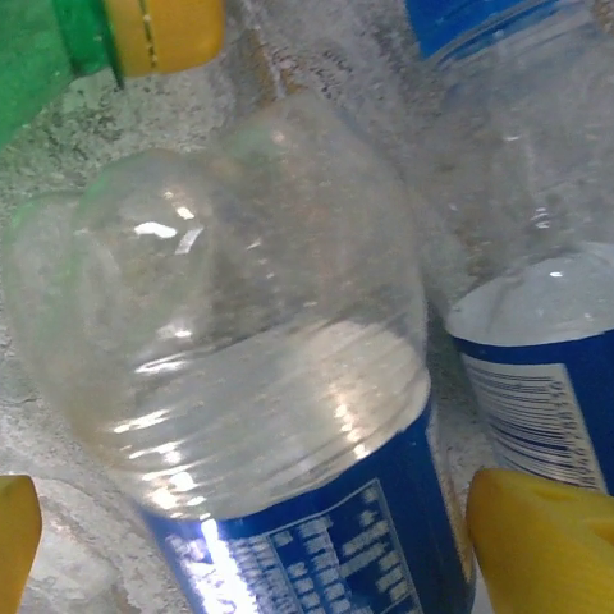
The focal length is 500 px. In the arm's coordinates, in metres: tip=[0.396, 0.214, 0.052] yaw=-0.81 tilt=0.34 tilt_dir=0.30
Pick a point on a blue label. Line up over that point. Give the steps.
Blue label: at (358, 544)
Going straight down, the gripper lands at: (254, 496)
Gap right in the image ≈ 0.012 m
Gap up in the image ≈ 0.004 m
Image right, in the arm's axes = (cos(yaw), sin(yaw)) = (cos(-0.81), sin(-0.81)) = (0.689, -0.724)
Image up, in the arm's axes = (-sin(yaw), cos(yaw)) = (0.724, 0.689)
Move = gap right × image right + gap up × image up = 0.012 × (0.689, -0.724) + 0.004 × (0.724, 0.689) = (0.011, -0.006) m
New position = tip + move = (0.396, 0.214) + (0.011, -0.006) = (0.407, 0.208) m
Length of the move = √(0.011² + (-0.006)²) = 0.013 m
Already lined up (within 0.02 m)? 0.013 < 0.02, so yes
